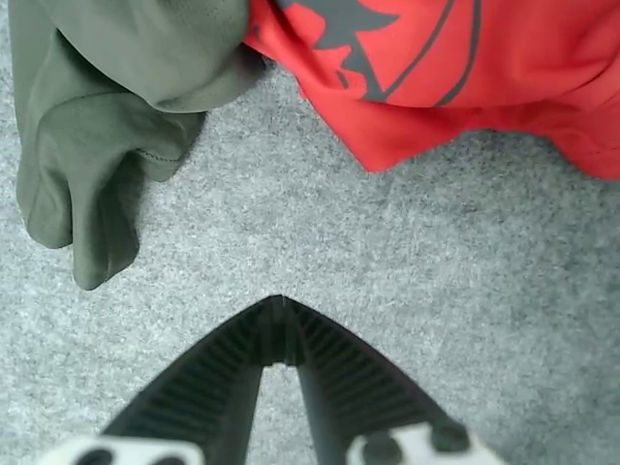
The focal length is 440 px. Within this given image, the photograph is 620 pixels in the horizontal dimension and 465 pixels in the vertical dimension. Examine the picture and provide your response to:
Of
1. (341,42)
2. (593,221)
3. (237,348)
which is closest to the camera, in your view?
(237,348)

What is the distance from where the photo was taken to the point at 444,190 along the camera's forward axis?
0.219m

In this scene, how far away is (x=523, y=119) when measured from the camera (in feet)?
0.627

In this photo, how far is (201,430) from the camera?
82 mm

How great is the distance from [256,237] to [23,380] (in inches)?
6.49

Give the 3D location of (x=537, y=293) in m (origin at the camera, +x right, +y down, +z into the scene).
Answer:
(0.119, 0.031, 0.228)

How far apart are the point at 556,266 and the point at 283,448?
18.1cm

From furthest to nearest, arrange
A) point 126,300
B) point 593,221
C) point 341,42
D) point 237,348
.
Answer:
point 126,300, point 593,221, point 341,42, point 237,348

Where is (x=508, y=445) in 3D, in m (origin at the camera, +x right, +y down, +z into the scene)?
(0.112, 0.119, 0.247)

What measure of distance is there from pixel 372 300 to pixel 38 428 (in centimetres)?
21.6

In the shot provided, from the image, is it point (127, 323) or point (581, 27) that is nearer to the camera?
point (581, 27)

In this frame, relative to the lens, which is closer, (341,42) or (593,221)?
(341,42)

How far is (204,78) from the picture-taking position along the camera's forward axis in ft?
0.516

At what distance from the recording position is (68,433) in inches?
10.36

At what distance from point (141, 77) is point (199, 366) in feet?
0.378

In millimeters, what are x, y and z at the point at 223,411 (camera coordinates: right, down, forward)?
(-17, 35, 87)

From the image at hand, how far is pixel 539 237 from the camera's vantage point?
222mm

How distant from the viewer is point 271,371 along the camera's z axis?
0.812 feet

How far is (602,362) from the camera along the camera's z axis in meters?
0.234

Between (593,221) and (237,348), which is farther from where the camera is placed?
(593,221)

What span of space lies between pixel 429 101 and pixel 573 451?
0.216 metres

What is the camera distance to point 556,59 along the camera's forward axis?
6.31 inches

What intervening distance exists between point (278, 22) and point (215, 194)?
0.096 meters
